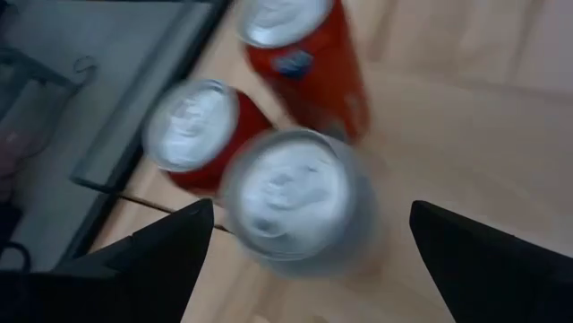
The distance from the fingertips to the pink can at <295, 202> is 1.4 centimetres.
